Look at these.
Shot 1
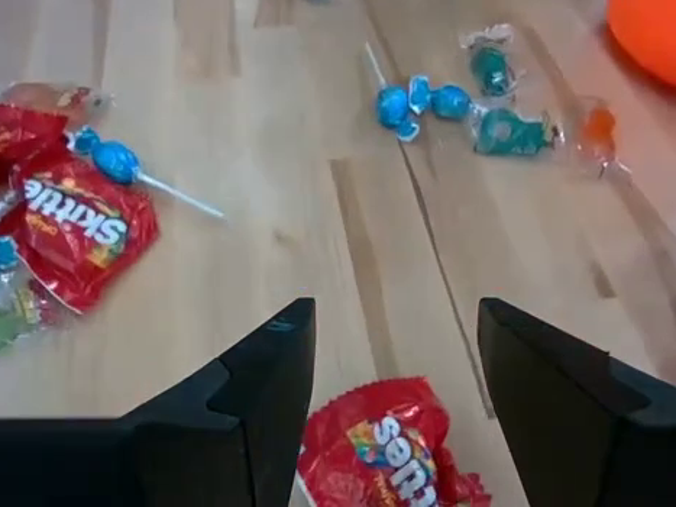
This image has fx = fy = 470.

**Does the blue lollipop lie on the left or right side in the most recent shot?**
Left

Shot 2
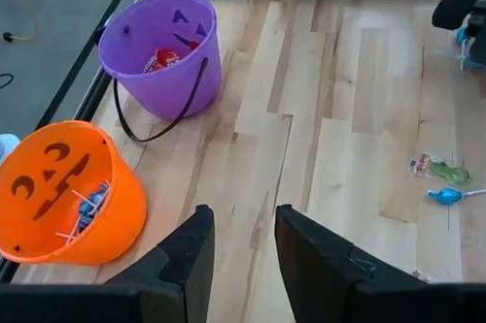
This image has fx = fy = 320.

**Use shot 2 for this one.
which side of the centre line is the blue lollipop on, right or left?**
Right

